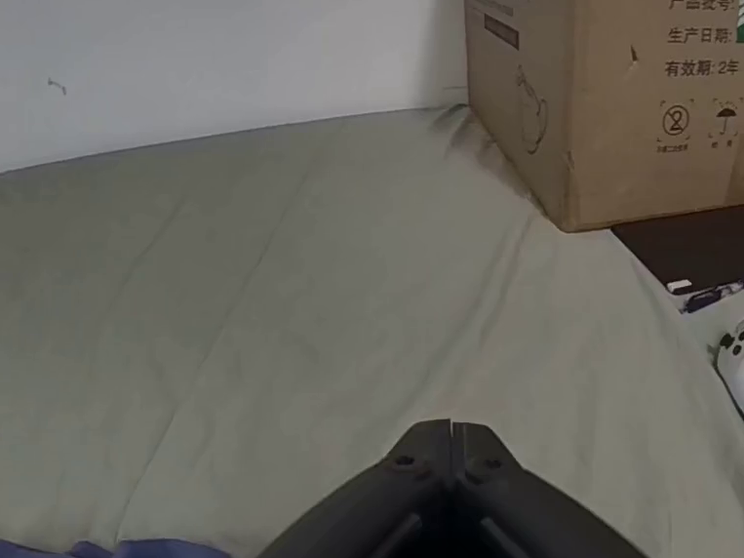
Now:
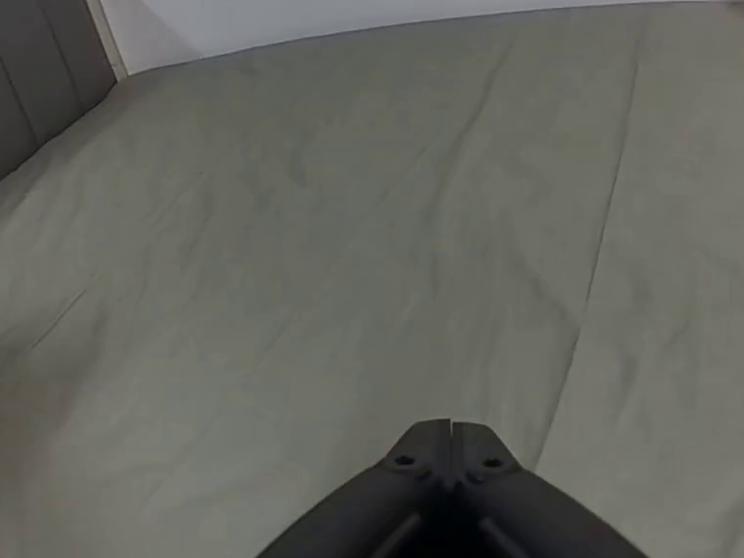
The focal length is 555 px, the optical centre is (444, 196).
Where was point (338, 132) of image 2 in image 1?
[53, 254]
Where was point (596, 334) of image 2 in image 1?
[191, 409]
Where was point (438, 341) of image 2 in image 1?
[84, 420]
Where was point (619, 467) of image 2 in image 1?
[185, 504]
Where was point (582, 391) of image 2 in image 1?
[171, 451]
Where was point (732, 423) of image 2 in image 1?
[276, 472]
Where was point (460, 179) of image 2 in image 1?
[129, 292]
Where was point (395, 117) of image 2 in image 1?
[97, 240]
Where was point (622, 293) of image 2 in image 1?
[219, 378]
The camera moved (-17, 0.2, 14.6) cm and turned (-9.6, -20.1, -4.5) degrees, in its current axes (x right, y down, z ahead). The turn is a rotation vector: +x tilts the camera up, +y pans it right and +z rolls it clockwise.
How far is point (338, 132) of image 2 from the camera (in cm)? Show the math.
In image 1: (53, 254)
Lens distortion: too large to triangulate
Estimated depth: about 68.8 cm
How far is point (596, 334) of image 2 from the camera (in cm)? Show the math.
In image 1: (191, 409)
Lens distortion: too large to triangulate
Estimated depth: about 36.1 cm
